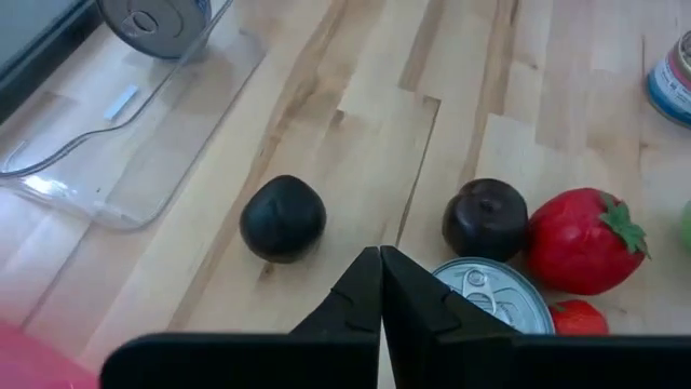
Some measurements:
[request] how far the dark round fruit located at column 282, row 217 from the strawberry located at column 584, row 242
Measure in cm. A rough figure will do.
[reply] 18 centimetres
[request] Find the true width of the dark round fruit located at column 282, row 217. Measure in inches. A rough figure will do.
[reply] 2 inches
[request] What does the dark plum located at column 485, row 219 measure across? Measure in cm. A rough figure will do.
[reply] 5 centimetres
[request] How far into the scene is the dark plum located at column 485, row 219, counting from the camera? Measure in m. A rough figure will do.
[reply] 0.22 metres
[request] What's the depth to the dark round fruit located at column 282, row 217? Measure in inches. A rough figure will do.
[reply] 8 inches
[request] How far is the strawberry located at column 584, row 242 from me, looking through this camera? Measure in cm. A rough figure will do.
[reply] 20 centimetres
